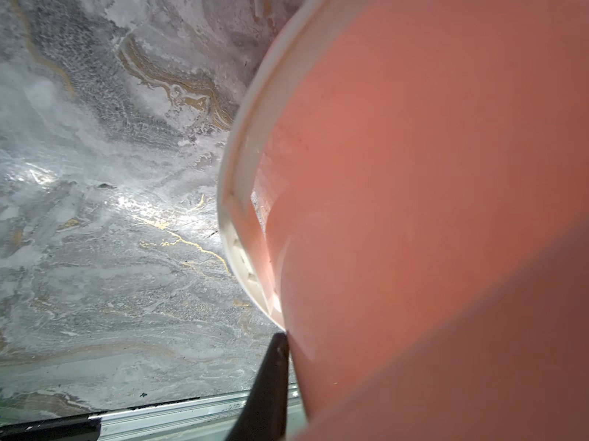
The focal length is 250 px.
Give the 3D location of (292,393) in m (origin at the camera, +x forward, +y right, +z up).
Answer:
(0.246, -0.001, -0.156)

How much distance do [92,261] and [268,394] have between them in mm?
181

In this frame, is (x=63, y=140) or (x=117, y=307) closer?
(x=63, y=140)

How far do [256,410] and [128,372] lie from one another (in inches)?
10.60

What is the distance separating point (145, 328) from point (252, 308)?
10.6 cm

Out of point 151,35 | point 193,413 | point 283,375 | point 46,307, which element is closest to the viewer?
point 283,375

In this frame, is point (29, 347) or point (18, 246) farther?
point (29, 347)

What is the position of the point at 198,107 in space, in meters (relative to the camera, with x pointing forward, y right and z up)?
(0.157, -0.060, 0.067)

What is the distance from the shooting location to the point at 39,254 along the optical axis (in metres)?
0.170

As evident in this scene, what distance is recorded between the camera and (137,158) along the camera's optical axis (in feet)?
0.528

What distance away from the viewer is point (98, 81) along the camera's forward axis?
134mm

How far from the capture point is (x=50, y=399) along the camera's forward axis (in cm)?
24.3

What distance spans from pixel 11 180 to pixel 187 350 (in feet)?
0.702

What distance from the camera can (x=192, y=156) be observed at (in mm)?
172

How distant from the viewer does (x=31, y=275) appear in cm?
17.5

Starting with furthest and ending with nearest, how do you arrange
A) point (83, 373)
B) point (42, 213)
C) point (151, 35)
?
point (83, 373), point (42, 213), point (151, 35)

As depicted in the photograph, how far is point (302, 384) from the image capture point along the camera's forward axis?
0.085 m

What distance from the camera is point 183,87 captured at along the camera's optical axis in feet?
0.488

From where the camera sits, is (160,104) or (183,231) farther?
(183,231)

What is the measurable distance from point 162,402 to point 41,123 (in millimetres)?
321

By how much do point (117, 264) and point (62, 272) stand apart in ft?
0.104

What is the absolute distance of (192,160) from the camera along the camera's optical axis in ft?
0.569

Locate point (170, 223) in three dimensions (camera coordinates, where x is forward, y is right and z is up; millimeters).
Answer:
(195, -95, -2)
